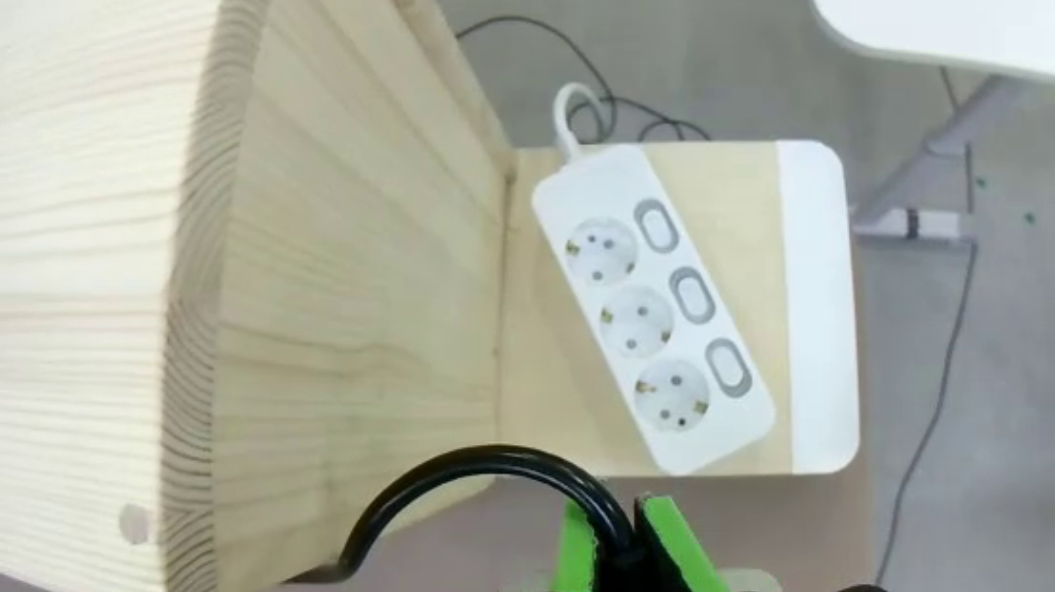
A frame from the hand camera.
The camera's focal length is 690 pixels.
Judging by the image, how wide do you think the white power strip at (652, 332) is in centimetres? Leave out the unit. 6.7
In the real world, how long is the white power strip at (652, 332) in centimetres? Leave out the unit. 17.4
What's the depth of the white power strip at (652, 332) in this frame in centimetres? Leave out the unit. 34.9
